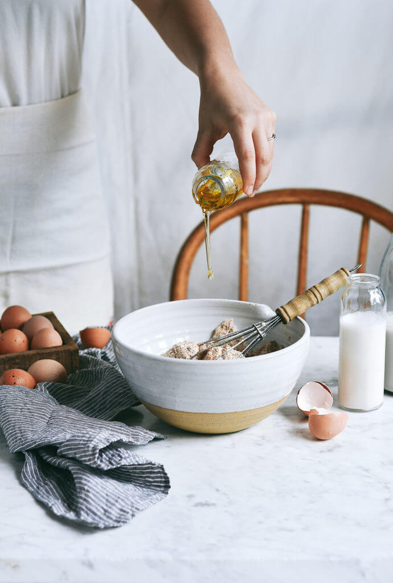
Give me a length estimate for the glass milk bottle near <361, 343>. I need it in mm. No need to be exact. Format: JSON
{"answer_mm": 176}
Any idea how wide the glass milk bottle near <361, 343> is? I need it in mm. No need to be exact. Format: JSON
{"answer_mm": 57}
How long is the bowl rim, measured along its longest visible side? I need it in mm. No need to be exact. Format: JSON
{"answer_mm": 230}
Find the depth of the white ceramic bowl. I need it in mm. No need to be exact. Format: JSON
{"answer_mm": 1047}
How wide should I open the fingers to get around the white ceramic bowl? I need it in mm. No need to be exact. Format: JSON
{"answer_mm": 220}
